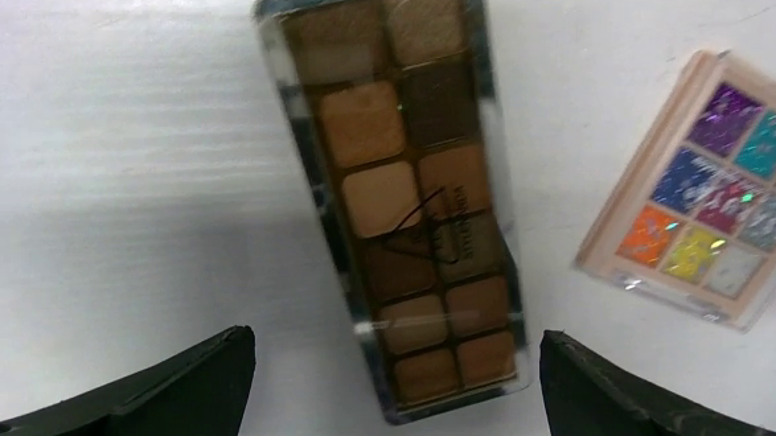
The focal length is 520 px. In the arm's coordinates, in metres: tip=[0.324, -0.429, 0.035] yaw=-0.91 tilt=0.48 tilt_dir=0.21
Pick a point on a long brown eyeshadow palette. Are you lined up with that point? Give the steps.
Long brown eyeshadow palette: at (380, 58)
Spot straight below the gripper: (387, 319)
Gap right in the image ≈ -0.001 m
Gap up in the image ≈ 0.074 m
Image right, in the arm's axes = (cos(yaw), sin(yaw)) = (cos(-0.91), sin(-0.91)) = (0.614, -0.790)
Image up, in the arm's axes = (-sin(yaw), cos(yaw)) = (0.790, 0.614)
Move = gap right × image right + gap up × image up = -0.001 × (0.614, -0.790) + 0.074 × (0.790, 0.614) = (0.058, 0.046) m
New position = tip + move = (0.324, -0.429) + (0.058, 0.046) = (0.382, -0.383) m
Length of the move = √(0.058² + 0.046²) = 0.074 m
Lined up (within 0.02 m)? 0.074 ≥ 0.02, so no
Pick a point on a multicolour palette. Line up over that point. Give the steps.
Multicolour palette: at (735, 171)
Spot straight below the gripper: (387, 319)
Gap right in the image ≈ 0.107 m
Gap up in the image ≈ 0.042 m
Image right, in the arm's axes = (cos(yaw), sin(yaw)) = (cos(-0.91), sin(-0.91)) = (0.614, -0.790)
Image up, in the arm's axes = (-sin(yaw), cos(yaw)) = (0.790, 0.614)
Move = gap right × image right + gap up × image up = 0.107 × (0.614, -0.790) + 0.042 × (0.790, 0.614) = (0.099, -0.059) m
New position = tip + move = (0.324, -0.429) + (0.099, -0.059) = (0.423, -0.488) m
Length of the move = √(0.099² + (-0.059)²) = 0.115 m
Lined up before moving (within 0.02 m)? 0.115 ≥ 0.02, so no
